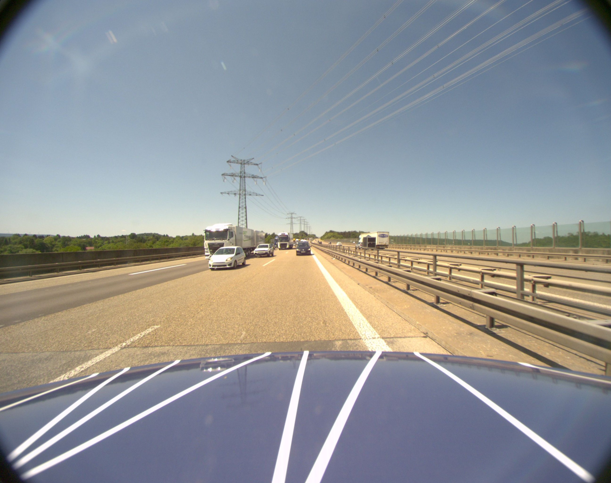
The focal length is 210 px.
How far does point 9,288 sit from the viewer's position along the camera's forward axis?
10012 mm

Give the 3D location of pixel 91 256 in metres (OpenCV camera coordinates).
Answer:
(-16.47, 0.94, 16.45)

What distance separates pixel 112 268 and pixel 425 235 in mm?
47672

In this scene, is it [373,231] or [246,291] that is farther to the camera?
[373,231]

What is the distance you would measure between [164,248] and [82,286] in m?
16.6

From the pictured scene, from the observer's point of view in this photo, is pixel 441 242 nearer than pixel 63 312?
No

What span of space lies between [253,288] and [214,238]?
14582mm

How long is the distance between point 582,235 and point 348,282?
25187mm

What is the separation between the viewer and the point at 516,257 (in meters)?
24.0

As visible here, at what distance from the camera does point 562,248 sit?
20312mm

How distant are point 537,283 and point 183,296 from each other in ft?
31.5

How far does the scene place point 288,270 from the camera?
43.7 feet

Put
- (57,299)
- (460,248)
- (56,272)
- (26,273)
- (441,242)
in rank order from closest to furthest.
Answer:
(57,299) < (26,273) < (56,272) < (460,248) < (441,242)

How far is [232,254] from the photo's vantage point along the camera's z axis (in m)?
15.2

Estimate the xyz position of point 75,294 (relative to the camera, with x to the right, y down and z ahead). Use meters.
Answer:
(-8.86, 1.93, 8.21)

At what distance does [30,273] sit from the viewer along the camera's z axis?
1188 cm

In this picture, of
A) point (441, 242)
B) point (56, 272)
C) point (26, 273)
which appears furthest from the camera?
point (441, 242)

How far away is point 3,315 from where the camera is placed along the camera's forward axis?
231 inches

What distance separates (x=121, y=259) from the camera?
17668 mm

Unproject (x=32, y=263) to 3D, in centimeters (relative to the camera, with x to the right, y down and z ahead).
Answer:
(-1643, 115, 1284)

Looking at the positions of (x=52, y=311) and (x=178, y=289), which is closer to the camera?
(x=52, y=311)

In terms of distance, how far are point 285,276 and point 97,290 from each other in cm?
781

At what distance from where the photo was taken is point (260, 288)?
322 inches
